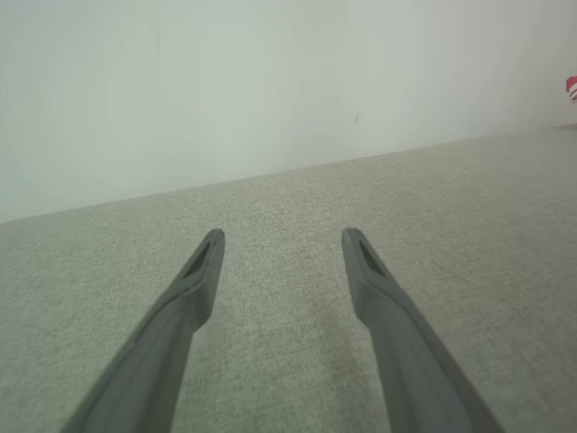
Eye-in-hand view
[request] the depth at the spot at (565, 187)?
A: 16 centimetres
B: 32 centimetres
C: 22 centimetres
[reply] C
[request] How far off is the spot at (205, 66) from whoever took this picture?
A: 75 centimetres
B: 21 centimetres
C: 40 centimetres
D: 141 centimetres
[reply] C
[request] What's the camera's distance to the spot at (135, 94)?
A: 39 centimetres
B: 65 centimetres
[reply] A
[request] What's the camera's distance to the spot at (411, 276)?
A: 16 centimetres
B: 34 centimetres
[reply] A
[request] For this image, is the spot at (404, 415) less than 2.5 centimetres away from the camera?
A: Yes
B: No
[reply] B
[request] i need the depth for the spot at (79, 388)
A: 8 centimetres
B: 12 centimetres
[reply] B
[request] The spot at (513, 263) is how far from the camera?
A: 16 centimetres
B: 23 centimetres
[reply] A
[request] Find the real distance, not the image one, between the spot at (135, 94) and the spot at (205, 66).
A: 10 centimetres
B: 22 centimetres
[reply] A
